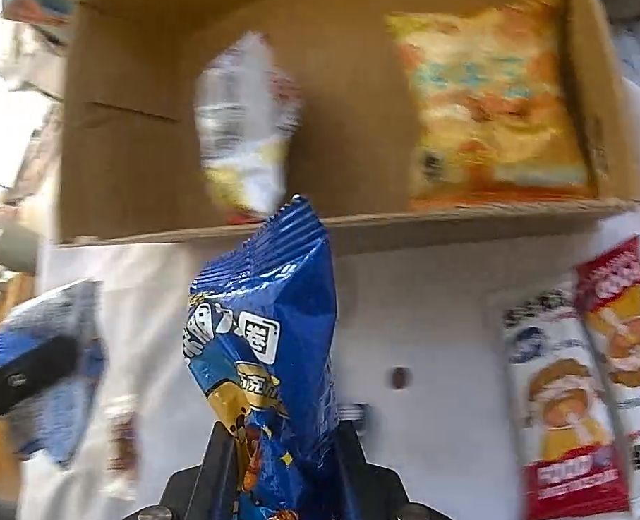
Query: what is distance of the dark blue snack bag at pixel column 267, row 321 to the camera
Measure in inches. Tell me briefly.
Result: Close to 3.5 in.
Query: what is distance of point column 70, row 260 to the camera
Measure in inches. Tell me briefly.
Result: Close to 15.8 in.
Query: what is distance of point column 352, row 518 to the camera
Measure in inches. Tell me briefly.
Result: Close to 2.9 in.
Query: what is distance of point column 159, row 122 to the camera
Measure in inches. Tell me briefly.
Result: Close to 11.9 in.
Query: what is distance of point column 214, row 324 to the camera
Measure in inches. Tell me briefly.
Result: Close to 3.7 in.
